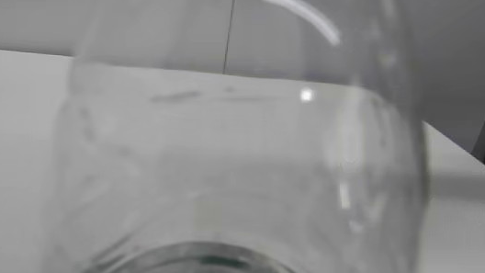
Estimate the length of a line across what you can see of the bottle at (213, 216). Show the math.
True size ≈ 25.0 cm
Endpoints: (47, 216), (422, 216)
Apparent size = 422 - 47 = 375 px
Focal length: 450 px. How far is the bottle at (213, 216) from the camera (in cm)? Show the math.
Depth = focal length * true size / apparent size = 450 * 25.0 / 375 = 30.0 cm
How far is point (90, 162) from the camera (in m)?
0.34
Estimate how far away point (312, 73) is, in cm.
59.4
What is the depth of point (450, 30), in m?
0.55
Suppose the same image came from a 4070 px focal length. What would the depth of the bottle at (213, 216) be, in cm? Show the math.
Depth = focal length * true size / apparent size = 4070 * 25.0 / 375 = 271.3 cm
